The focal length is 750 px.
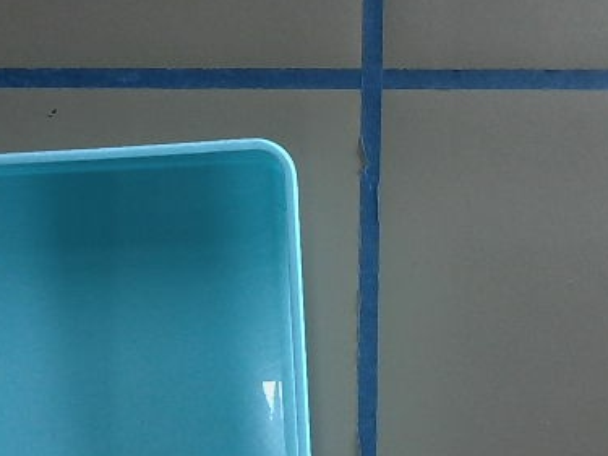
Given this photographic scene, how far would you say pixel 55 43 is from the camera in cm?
37.7

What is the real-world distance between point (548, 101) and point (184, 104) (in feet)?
0.606

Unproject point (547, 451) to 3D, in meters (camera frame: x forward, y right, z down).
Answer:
(0.395, 0.127, 0.116)

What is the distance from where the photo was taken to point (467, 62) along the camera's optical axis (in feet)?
1.222

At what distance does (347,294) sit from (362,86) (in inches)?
4.20

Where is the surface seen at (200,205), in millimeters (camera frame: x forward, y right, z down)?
(382, -53, -12)

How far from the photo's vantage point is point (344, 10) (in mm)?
371

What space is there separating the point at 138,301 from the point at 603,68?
264mm

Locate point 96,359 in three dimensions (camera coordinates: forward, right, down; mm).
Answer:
(392, -106, 67)

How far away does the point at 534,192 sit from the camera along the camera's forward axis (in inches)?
14.93

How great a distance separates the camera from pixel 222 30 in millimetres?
374

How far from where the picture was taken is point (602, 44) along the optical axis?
369 mm

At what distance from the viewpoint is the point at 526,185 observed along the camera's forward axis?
37.9 cm

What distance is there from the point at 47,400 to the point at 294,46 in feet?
0.726

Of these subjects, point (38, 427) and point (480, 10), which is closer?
point (480, 10)

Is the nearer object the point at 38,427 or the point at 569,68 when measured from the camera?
the point at 569,68

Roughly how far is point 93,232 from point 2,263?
4.9 centimetres

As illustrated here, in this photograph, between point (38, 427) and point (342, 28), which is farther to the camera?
point (38, 427)

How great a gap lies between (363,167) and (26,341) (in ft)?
0.638

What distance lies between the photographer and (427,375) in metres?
0.392

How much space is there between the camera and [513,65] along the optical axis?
37.2 centimetres
